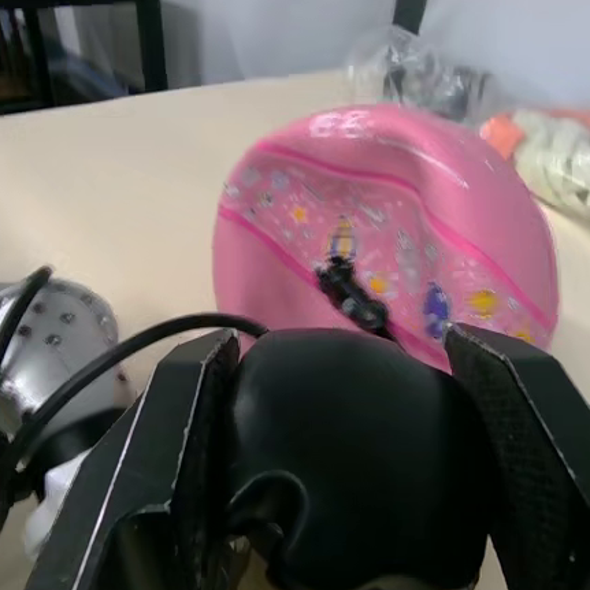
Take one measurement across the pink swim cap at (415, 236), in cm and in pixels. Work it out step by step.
Real size: about 16.7 cm
Edge pixels: (224, 190), (557, 271)
Size in the image = sqrt((557 - 224)^2 + (271 - 190)^2) = 343 px
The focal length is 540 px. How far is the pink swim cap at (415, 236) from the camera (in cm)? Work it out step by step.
Distance = focal length * real size / size in the image = 540 * 16.7 / 343 = 26.3 cm
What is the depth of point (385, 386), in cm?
7.5
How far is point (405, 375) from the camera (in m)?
0.079
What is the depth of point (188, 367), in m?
0.075
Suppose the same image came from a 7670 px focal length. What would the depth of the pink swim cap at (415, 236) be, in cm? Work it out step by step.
Distance = focal length * real size / size in the image = 7670 * 16.7 / 343 = 373.4 cm
